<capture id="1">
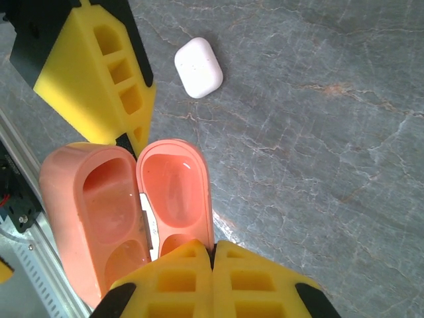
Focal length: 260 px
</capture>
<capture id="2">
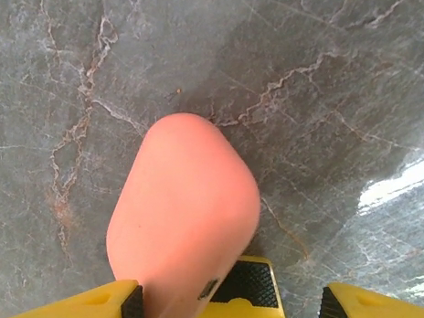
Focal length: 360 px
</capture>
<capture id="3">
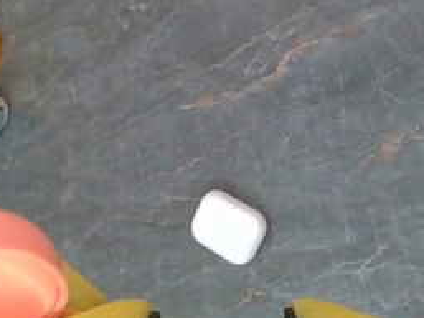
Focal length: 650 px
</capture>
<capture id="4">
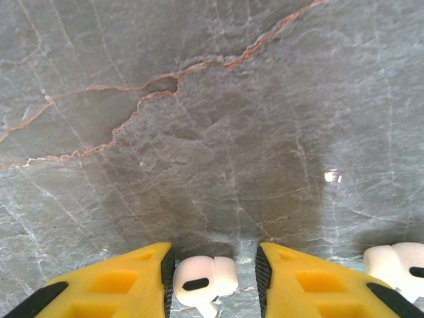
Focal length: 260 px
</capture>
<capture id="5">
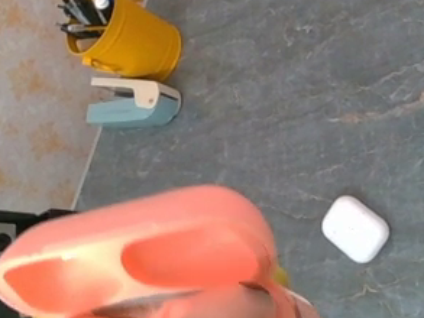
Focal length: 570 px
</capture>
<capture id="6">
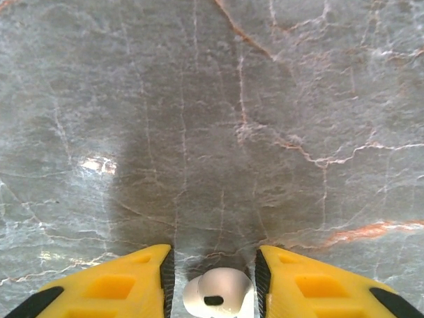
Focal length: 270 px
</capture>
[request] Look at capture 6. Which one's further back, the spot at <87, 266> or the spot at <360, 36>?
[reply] The spot at <87, 266> is further.
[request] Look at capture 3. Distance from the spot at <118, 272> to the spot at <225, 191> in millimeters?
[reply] About 122 mm apart.
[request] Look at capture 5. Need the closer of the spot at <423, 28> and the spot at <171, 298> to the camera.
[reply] Closer: the spot at <171, 298>
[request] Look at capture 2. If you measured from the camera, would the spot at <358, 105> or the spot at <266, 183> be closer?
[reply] It's the spot at <358, 105>.
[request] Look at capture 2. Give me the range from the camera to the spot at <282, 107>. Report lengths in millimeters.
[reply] Depth: 98 mm.
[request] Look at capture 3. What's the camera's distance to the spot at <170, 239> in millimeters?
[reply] It's 551 mm away.
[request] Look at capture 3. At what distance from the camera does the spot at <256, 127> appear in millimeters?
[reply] Roughly 527 mm from the viewpoint.
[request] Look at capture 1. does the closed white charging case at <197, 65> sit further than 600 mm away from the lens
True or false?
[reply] False.
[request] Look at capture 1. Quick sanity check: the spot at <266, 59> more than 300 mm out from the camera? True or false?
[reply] False.
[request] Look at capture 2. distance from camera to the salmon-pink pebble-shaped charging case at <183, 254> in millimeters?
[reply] It's 86 mm away.
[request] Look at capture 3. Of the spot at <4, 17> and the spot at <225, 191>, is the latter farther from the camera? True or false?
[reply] False.
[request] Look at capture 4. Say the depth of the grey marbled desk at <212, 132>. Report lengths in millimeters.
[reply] I'd estimate 73 mm.
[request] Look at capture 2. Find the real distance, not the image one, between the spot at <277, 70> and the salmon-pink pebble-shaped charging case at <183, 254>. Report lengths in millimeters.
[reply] Looks like 53 mm.
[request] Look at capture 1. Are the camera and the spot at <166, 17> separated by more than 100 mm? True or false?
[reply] True.
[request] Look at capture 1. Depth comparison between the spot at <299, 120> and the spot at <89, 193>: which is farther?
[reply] That would be the spot at <299, 120>.
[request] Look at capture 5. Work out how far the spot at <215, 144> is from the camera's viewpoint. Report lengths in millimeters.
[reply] 654 mm, roughly.
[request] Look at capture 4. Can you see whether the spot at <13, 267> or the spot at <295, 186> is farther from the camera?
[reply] The spot at <13, 267>.
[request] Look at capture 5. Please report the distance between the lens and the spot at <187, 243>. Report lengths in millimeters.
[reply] 103 mm or so.
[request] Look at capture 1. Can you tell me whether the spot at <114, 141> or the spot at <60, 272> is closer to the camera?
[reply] That would be the spot at <114, 141>.
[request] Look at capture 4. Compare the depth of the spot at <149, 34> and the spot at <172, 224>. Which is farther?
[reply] The spot at <172, 224> is deeper.
